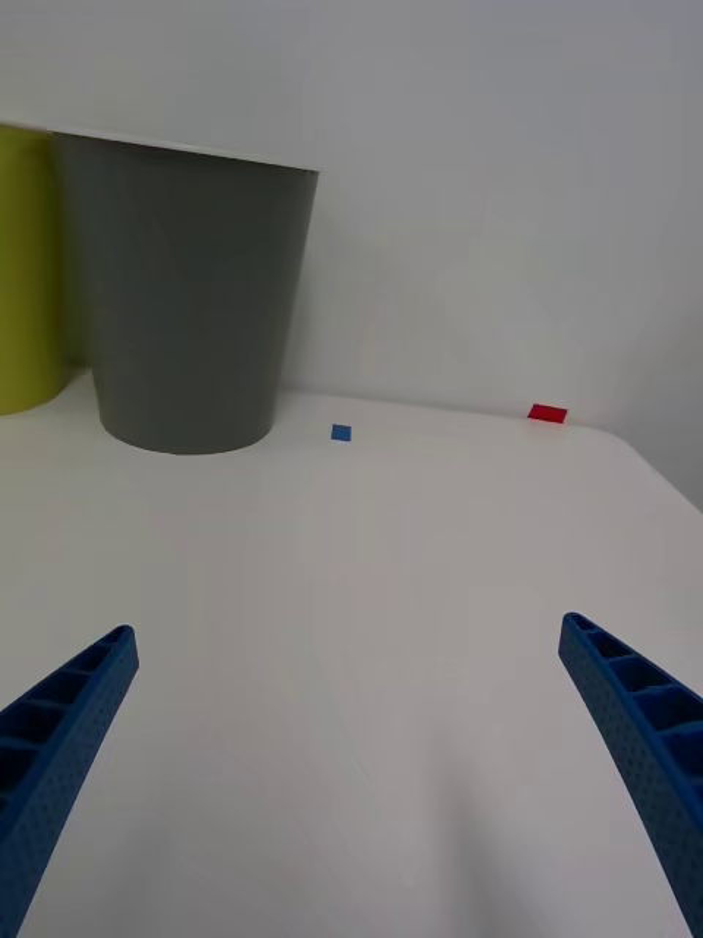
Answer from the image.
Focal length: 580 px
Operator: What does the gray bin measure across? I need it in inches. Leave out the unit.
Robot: 6.5
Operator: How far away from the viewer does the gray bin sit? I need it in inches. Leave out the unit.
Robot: 16.4
